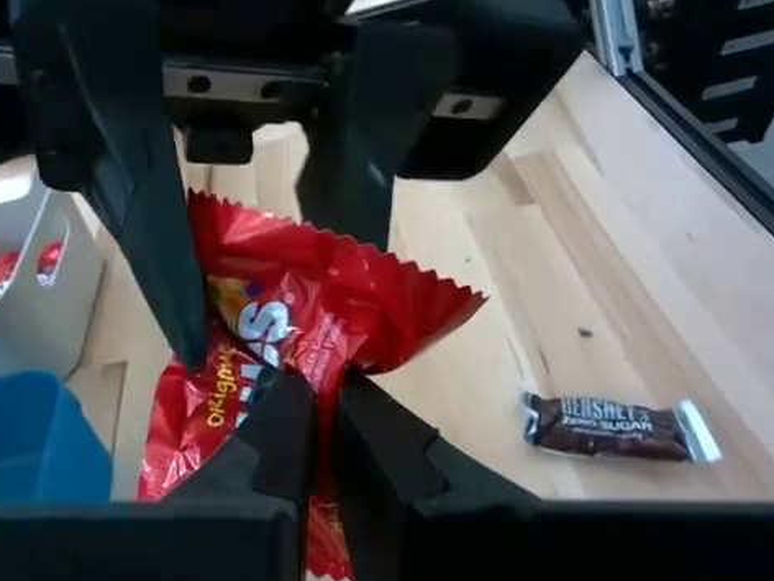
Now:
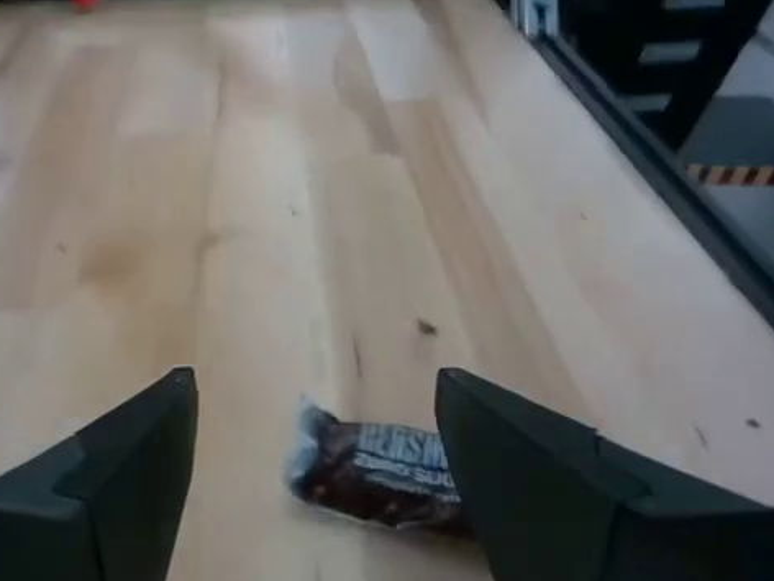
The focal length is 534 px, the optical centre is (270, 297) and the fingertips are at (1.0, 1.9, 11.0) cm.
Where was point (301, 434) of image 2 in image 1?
[526, 408]
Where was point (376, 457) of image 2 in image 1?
[575, 417]
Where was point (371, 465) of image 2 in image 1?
[573, 422]
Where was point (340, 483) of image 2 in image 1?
[557, 434]
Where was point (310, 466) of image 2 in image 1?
[537, 426]
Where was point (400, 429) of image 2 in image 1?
[586, 399]
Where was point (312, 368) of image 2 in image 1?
[517, 369]
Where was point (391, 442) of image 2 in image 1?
[582, 407]
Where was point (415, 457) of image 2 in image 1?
[599, 415]
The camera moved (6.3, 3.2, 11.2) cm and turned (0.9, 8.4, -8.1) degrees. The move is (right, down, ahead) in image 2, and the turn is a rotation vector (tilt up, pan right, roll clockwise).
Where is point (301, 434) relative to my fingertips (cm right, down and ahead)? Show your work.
In image 1: (526, 408)
Lens distortion: small
Corrected for the turn = (526, 408) rotated by (-0.9, -8.4, 8.1) degrees = (419, 438)
Parallax in x = 419 - 301 = 118 px
Pixels from centre = 419 - 270 = 149 px
Depth = (focal length * move right - pixels from centre * move ahead) / parallax = (534 * 6.3 - 149 * 11.2) / 118 = (3364.2 - 1668.8) / 118 = 1695.4 / 118 = 14.4 cm
Right of the camera = (x - centre x) * depth / focal length = (301 - 270) * 14.4 / 534 = 0.8 cm
Down from the camera = (y - centre y) * depth / focal length = (434 - 297) * 14.4 / 534 = 3.7 cm
From the fingertips = (right, down, depth) - fingertips = (0.8, 3.7, 14.4) - (1.0, 1.9, 11.0) = (-0.2, 1.8, 3.4) cm
Between the fingers? no
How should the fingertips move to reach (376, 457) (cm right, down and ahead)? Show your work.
In image 1: (575, 417)
Lens distortion: small
Corrected for the turn = (575, 417) rotated by (-0.9, -8.4, 8.1) degrees = (461, 452)
Parallax in x = 461 - 376 = 85 px
Pixels from centre = 461 - 270 = 191 px
Depth = (focal length * move right - pixels from centre * move ahead) / parallax = (534 * 6.3 - 191 * 11.2) / 85 = (3364.2 - 2139.2) / 85 = 1225 / 85 = 14.4 cm
Right of the camera = (x - centre x) * depth / focal length = (376 - 270) * 14.4 / 534 = 2.9 cm
Down from the camera = (y - centre y) * depth / focal length = (457 - 297) * 14.4 / 534 = 4.3 cm
From the fingertips = (right, down, depth) - fingertips = (2.9, 4.3, 14.4) - (1.0, 1.9, 11.0) = (1.9, 2.4, 3.4) cm
Between the fingers? no
